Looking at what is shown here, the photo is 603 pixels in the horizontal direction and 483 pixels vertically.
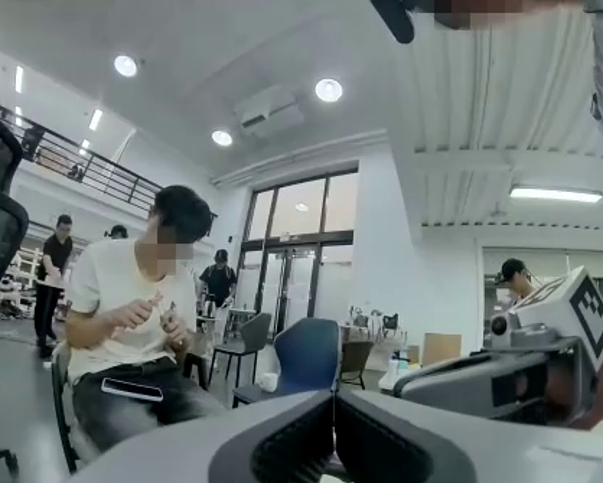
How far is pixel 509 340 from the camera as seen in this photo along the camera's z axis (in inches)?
4.83

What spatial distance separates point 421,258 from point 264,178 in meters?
4.519

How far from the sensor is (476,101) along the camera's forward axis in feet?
4.418

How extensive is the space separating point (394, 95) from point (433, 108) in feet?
1.683

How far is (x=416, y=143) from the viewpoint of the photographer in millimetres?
1997

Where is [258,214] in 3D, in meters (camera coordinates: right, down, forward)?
(-1.214, -0.792, 6.368)

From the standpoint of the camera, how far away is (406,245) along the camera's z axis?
3711mm

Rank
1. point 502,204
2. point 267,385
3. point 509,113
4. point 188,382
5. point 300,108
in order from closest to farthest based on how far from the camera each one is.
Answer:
point 188,382 → point 267,385 → point 509,113 → point 502,204 → point 300,108

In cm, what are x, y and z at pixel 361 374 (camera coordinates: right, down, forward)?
(46.1, 106.3, 148.9)

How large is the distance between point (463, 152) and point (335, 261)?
3.253 metres

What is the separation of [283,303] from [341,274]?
5.125ft

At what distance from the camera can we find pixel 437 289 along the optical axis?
3.206 metres

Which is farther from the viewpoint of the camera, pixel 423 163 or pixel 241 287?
pixel 241 287

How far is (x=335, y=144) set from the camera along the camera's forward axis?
16.061ft

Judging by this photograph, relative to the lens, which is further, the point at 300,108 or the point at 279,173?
the point at 279,173

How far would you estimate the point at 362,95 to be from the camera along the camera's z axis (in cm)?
383.9

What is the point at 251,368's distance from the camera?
2.198m

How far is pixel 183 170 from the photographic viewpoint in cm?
569.5

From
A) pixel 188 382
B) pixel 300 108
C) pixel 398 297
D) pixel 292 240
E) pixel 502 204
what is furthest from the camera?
pixel 292 240

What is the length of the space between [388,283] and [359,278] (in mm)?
546

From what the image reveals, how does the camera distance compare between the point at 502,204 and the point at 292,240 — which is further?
the point at 292,240

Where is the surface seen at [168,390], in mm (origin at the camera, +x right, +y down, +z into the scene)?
(-404, 401, 501)

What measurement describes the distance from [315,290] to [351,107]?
3913mm
